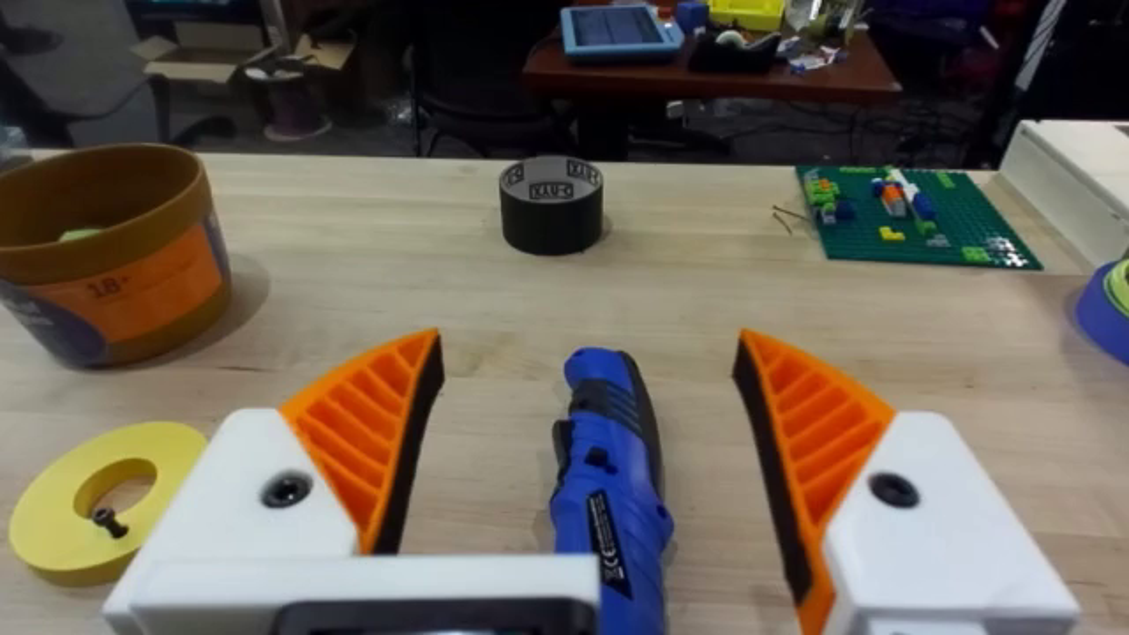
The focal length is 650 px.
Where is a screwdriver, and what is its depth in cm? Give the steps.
Location: (605, 485)
Opposite edges: (553, 491), (662, 491)
Apparent size = 662 − 553 = 109 px
Physical size ≈ 5.3 cm
Depth = focal length × physical size / apparent size = 650 × 5.3 / 109 = 31.6 cm
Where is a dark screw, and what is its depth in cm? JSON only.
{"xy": [108, 522], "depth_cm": 30.0}
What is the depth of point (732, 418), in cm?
38.4
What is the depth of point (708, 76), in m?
1.213
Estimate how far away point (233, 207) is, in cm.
58.7
